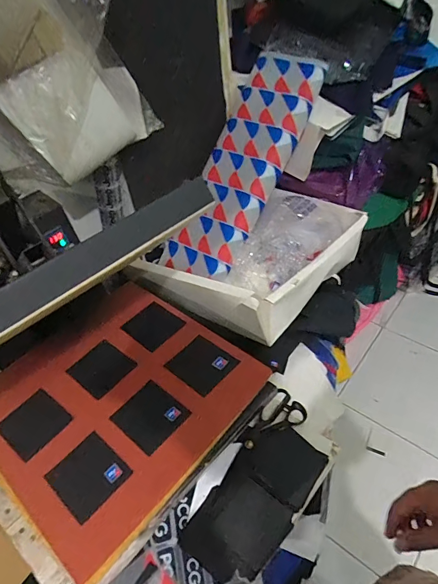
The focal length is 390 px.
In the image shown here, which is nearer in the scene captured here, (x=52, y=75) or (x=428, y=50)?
(x=52, y=75)

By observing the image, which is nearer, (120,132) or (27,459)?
(27,459)

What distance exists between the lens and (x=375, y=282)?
5.140ft

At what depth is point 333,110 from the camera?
936mm

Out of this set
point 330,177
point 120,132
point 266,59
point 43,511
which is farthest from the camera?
point 330,177

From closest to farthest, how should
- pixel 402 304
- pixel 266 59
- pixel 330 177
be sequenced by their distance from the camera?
pixel 266 59, pixel 330 177, pixel 402 304

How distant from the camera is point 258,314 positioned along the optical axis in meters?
0.73

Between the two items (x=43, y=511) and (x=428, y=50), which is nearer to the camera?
(x=43, y=511)

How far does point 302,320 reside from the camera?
95.4 centimetres

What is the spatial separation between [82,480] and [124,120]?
2.013 ft

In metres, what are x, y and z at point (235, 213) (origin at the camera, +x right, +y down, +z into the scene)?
(0.037, -0.174, 0.880)

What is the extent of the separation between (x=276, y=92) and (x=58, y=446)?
82.0 cm

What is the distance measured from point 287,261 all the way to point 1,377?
61.8 cm

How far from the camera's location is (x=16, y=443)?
23.69 inches

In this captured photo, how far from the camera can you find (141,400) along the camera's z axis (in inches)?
24.92

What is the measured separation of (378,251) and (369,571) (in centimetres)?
104.5

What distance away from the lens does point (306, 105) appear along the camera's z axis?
0.84 meters

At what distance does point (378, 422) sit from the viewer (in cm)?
133.6

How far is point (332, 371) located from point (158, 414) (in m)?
0.56

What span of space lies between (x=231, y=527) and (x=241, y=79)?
959 millimetres

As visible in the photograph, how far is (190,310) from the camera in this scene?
898mm

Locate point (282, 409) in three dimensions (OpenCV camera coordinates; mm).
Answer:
(118, 221, 739)

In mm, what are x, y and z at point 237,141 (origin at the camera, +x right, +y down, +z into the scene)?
(42, -343, 898)
